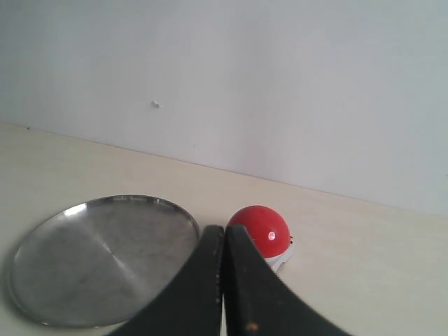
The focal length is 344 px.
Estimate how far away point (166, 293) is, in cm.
7.6
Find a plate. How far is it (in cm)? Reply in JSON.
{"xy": [99, 260], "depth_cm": 48.8}
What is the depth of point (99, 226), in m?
0.549
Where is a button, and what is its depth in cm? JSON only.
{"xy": [260, 229], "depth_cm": 46.4}
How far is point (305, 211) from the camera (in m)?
0.615
